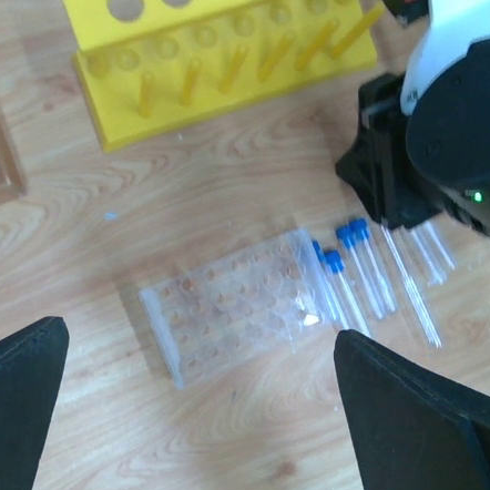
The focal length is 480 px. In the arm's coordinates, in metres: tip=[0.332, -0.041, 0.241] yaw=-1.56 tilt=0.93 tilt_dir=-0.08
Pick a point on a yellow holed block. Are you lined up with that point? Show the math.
Yellow holed block: pixel (180, 74)
Going straight down, the gripper lands at: (166, 310)
Gap right in the image ≈ 0.006 m
Gap up in the image ≈ 0.179 m
Image right, in the arm's axes = (cos(yaw), sin(yaw)) = (cos(-1.56), sin(-1.56)) = (0.011, -1.000)
Image up, in the arm's axes = (-sin(yaw), cos(yaw)) = (1.000, 0.011)
Move = gap right × image right + gap up × image up = 0.006 × (0.011, -1.000) + 0.179 × (1.000, 0.011) = (0.179, -0.004) m
Goal = tip + move = (0.332, -0.041) + (0.179, -0.004) = (0.511, -0.045) m
Distance to move = √(0.179² + (-0.004)²) = 0.179 m
Lined up (within 0.02 m)? 0.179 ≥ 0.02, so no
